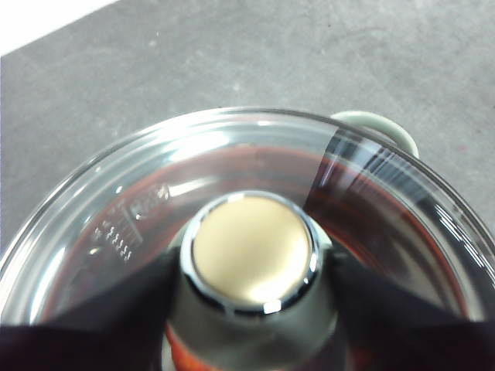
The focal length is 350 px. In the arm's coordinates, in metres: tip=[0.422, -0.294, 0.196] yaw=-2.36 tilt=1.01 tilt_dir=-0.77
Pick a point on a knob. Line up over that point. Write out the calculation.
Knob: pixel (250, 251)
Going straight down, the gripper lands at: (252, 256)
Gap right in the picture ~ 0.000 m
Gap up in the picture ~ -0.006 m
Picture right, in the arm's axes = (cos(yaw), sin(yaw)) = (cos(-2.36), sin(-2.36)) = (-0.710, -0.704)
Picture up, in the arm's axes = (-sin(yaw), cos(yaw)) = (0.704, -0.710)
Move = gap right * picture right + gap up * picture up = 0.000 * (-0.710, -0.704) + (-0.006) * (0.704, -0.710) = (-0.004, 0.004) m
New position = tip + move = (0.422, -0.294) + (-0.004, 0.004) = (0.418, -0.290) m
Distance to move = sqrt((-0.004)**2 + 0.004**2) = 0.006 m
Already lined up (within 0.02 m)? 0.006 < 0.02, so yes
